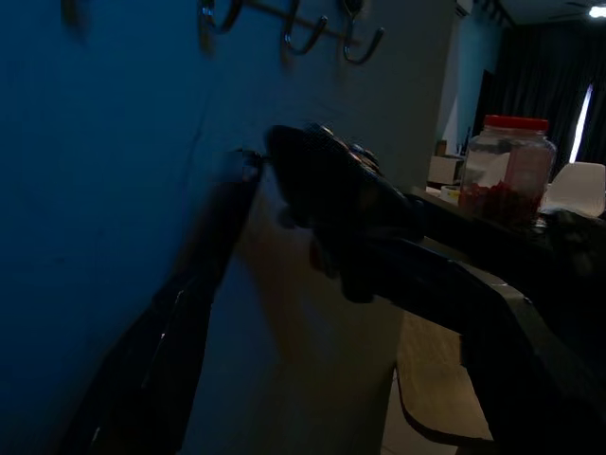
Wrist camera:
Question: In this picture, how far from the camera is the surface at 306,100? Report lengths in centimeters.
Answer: Somewhere near 18.6 cm.

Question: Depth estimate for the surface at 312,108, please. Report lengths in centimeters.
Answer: Roughly 19.2 cm from the viewpoint.

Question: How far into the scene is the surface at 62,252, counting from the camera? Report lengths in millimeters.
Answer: Somewhere near 100 mm.

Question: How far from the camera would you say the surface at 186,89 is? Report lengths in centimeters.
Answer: About 12.6 cm from the camera.

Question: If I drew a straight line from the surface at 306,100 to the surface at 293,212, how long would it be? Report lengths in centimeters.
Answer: Close to 7.2 cm.

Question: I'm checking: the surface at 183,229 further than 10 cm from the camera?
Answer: Yes.

